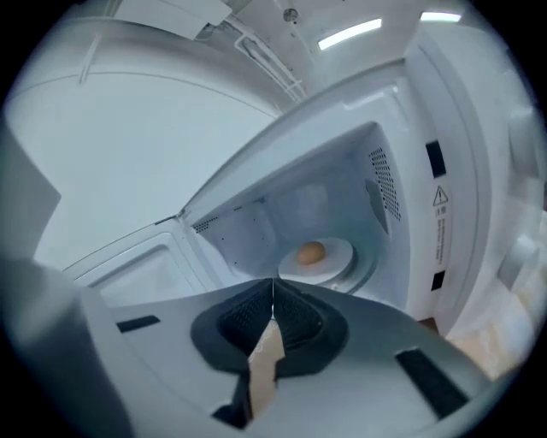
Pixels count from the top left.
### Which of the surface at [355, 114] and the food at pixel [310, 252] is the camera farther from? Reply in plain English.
It would be the food at pixel [310, 252].

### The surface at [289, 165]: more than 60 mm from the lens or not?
yes

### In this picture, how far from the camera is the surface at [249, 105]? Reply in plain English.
Estimated at 1247 mm.

